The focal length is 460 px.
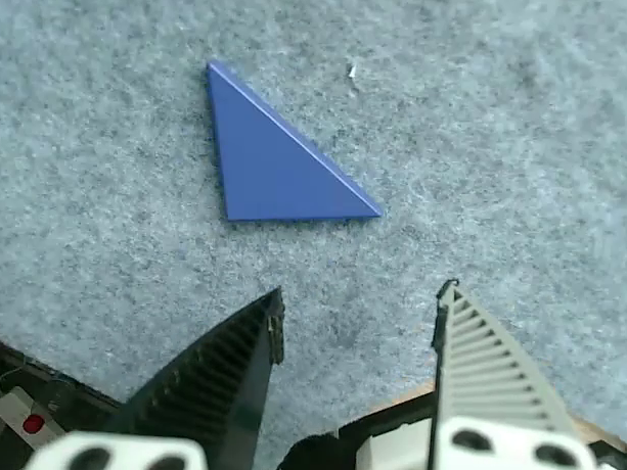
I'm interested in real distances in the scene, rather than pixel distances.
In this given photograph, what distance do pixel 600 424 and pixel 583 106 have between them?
0.364 feet

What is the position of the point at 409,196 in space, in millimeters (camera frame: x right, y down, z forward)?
(29, -12, 141)

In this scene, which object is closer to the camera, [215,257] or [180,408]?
[180,408]

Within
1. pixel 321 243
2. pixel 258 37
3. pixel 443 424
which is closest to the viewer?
pixel 443 424

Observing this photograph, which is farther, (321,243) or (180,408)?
(321,243)

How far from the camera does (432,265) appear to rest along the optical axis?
14.7 centimetres

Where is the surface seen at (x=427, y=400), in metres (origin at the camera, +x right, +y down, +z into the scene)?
(0.040, 0.059, 0.165)

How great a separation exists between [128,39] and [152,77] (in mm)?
12

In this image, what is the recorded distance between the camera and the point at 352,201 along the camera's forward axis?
0.135 meters

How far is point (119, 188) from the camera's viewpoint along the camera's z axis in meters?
0.146

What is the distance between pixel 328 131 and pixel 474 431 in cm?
8.9

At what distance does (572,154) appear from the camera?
134mm

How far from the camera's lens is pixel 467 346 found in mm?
99

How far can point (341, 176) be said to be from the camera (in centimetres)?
13.5

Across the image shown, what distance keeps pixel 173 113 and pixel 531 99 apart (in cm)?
10.2

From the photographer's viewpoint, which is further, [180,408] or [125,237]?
[125,237]

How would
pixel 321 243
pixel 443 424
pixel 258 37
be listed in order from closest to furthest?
pixel 443 424
pixel 258 37
pixel 321 243

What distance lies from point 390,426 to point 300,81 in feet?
0.407

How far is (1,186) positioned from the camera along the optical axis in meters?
0.148

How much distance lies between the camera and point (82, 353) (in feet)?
0.555

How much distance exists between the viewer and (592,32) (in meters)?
0.123

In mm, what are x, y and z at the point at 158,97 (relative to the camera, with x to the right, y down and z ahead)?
(-46, -40, 135)

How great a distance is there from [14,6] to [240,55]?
65mm
